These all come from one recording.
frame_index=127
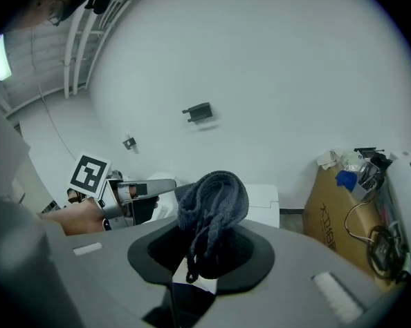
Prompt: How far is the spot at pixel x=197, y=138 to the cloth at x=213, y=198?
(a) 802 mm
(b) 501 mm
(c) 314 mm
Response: (a)

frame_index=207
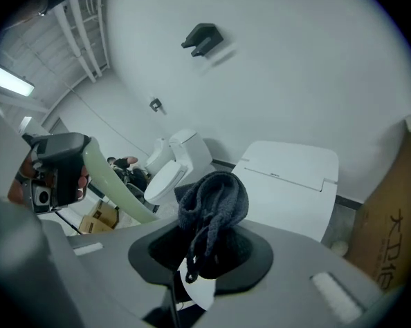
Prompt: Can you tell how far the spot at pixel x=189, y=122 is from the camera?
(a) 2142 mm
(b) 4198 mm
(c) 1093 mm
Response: (c)

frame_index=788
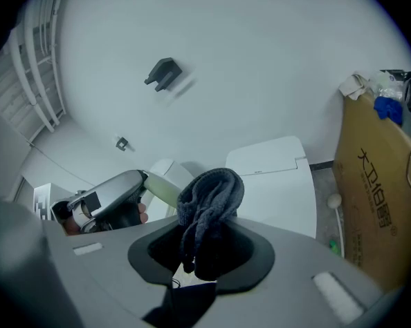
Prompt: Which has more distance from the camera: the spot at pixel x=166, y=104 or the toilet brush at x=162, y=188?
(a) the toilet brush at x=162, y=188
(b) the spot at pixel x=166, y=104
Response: (b)

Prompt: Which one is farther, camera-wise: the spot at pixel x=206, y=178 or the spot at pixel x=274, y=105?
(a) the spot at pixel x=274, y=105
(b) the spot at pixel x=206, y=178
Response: (a)

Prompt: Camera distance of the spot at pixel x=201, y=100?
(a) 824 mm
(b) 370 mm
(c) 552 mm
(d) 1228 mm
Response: (c)

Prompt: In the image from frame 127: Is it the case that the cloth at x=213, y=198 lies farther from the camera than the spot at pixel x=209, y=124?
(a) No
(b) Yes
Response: (a)

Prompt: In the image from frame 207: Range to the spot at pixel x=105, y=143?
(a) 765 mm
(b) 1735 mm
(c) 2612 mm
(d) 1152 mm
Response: (b)

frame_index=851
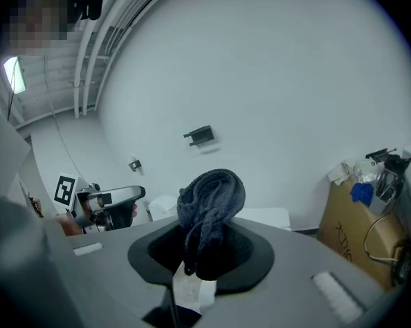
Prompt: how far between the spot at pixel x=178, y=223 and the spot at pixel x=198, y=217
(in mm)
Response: 18 mm.

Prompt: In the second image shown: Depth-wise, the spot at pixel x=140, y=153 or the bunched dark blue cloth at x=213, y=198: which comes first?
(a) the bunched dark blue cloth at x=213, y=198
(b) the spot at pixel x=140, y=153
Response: (a)

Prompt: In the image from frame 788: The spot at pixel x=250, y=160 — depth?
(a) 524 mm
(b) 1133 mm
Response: (a)

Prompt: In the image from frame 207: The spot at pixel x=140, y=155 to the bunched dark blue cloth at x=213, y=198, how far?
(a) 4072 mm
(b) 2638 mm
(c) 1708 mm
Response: (b)

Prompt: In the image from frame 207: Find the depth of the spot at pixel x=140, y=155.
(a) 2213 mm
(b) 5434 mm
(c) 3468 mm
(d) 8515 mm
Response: (a)

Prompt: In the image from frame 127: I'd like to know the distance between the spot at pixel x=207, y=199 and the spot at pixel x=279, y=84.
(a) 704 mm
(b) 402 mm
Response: (a)

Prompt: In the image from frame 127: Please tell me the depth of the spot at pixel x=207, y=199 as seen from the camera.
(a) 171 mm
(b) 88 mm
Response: (b)

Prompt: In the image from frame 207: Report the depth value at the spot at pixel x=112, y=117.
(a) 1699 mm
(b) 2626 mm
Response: (a)

